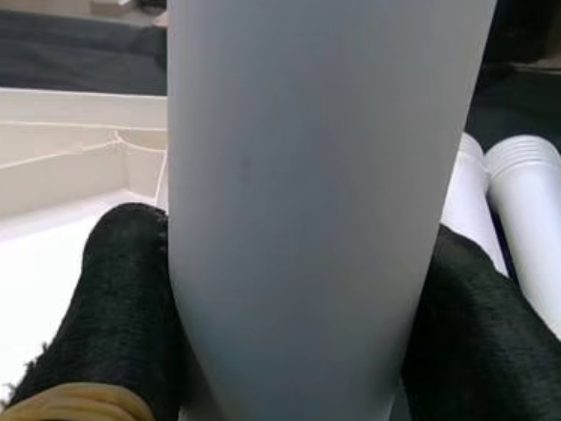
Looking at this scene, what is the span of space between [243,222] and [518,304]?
0.111ft

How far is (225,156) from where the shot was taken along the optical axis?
6.1 cm

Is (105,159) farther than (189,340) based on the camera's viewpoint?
Yes

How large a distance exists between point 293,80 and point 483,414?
0.040 meters

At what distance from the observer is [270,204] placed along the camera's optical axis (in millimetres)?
61

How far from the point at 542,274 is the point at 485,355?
0.739 feet

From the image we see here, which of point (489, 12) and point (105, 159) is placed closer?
point (489, 12)

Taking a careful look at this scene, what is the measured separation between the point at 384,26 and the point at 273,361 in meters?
0.038

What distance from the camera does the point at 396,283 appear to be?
69 millimetres

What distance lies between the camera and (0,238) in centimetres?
29.0

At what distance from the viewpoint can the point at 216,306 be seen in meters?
0.068

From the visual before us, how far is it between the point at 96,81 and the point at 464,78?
42.7 centimetres

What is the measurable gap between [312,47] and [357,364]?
0.124 feet

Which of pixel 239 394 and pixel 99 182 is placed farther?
pixel 99 182

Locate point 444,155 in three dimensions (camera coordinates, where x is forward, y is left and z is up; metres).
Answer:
(0.065, -0.017, 0.006)

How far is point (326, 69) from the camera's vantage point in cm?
5.6

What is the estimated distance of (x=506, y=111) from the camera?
464 mm

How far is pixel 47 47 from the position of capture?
505 mm

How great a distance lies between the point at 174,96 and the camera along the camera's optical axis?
66 millimetres

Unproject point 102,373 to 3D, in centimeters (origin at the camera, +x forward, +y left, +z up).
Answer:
(5.7, 1.7, -1.6)

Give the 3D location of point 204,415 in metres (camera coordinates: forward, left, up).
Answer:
(0.077, 0.010, -0.027)
